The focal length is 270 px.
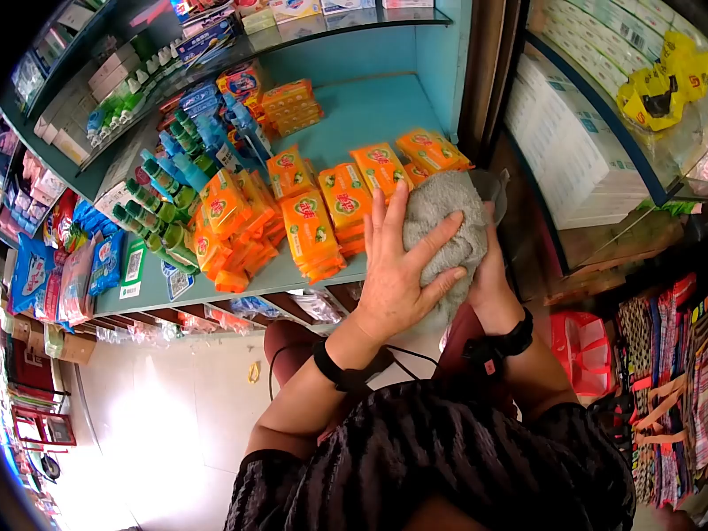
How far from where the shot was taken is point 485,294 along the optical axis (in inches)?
11.57

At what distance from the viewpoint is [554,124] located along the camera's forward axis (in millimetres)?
325

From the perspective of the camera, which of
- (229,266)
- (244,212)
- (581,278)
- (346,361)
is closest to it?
(346,361)

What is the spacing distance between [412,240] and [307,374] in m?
0.197

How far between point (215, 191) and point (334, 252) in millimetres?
226

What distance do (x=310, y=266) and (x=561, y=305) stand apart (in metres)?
1.060

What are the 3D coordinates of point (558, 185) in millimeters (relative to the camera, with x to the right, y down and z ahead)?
(357, -147, 366)

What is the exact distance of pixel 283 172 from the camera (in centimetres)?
45.4

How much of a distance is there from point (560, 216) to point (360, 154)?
1.241ft

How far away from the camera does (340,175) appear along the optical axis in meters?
0.424

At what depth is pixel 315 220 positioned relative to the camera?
399 millimetres

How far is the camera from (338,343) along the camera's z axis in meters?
0.298

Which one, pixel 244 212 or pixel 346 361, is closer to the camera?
pixel 346 361

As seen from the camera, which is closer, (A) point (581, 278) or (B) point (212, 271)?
(B) point (212, 271)

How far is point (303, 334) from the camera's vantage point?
2.100 ft

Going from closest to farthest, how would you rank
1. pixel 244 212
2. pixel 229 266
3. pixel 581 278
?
pixel 244 212 → pixel 229 266 → pixel 581 278

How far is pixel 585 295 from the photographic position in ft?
2.413

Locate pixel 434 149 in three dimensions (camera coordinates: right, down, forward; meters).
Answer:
(0.143, -0.213, 0.450)

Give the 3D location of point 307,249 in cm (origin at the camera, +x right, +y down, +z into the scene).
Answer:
(-6.7, -2.2, 38.7)

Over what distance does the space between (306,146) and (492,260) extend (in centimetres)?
51.6

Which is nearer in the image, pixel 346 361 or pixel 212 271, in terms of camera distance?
pixel 346 361

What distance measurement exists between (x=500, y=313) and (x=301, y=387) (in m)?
0.257

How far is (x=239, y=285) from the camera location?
47.0 centimetres
